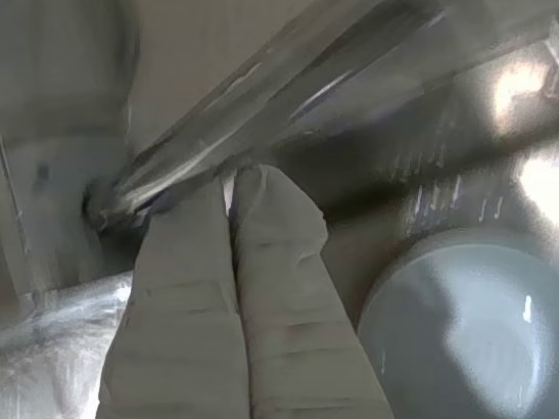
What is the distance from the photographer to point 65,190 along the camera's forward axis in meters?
0.13

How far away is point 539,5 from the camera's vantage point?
8.00 inches

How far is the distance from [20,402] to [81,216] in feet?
1.02

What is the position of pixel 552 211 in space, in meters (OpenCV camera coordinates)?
(0.144, 0.001, 0.386)

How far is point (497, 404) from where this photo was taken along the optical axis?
0.38 metres

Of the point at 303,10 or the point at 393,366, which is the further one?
the point at 393,366

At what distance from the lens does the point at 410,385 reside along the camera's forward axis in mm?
382

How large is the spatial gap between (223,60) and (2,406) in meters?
0.29

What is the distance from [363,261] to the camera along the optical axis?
392 mm

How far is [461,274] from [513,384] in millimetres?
65

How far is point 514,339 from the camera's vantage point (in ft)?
1.25

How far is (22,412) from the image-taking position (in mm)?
386

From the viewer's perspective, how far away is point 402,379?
383mm

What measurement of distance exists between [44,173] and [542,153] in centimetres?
33.1

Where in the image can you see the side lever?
[280, 93]

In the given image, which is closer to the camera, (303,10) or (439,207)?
(303,10)

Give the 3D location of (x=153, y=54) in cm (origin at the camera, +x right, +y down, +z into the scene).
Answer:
(-4.0, -4.9, 20.8)
